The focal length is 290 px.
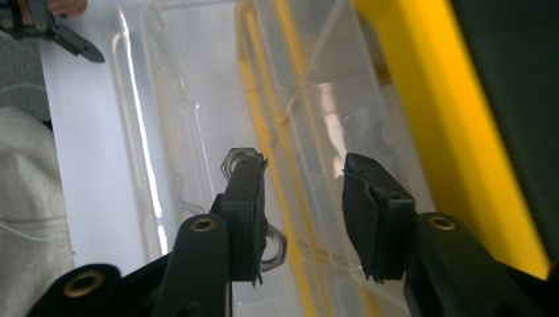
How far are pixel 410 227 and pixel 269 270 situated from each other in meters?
0.312

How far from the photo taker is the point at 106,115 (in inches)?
14.26

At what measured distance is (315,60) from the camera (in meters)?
0.148

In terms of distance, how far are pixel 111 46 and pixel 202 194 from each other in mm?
232

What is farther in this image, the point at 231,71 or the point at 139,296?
the point at 231,71

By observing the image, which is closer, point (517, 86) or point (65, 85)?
point (517, 86)

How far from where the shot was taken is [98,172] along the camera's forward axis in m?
0.349

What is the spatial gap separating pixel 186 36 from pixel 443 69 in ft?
1.293

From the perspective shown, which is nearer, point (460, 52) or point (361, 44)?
point (460, 52)

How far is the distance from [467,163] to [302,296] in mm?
323

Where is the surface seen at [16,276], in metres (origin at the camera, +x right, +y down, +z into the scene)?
(-0.302, 0.136, 0.328)

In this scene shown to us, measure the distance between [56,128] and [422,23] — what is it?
418 mm

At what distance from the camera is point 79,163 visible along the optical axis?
348 millimetres

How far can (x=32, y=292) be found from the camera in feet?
1.083

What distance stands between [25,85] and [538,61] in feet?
4.258

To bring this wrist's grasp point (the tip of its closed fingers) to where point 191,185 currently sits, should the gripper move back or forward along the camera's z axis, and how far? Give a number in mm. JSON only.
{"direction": "forward", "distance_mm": 251}

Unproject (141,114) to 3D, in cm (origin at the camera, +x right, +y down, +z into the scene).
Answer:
(-17.7, -5.7, 36.9)

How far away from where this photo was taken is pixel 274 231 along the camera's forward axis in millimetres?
361

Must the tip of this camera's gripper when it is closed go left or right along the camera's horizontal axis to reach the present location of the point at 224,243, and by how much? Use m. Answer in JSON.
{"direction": "left", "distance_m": 0.021}

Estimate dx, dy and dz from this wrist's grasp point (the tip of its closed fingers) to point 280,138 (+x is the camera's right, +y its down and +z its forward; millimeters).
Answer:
(-8, -30, 223)

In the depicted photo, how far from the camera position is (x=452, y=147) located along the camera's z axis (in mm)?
72

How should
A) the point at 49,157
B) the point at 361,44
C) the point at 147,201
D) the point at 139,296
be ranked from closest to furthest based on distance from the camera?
the point at 139,296
the point at 361,44
the point at 147,201
the point at 49,157

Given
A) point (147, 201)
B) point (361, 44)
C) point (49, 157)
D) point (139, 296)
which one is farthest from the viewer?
point (49, 157)

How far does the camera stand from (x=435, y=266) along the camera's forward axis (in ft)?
0.191

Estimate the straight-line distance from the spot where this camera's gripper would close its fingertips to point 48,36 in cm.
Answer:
28.1

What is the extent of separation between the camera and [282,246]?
0.363 metres

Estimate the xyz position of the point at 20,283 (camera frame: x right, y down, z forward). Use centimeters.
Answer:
(-29.7, 14.3, 32.8)
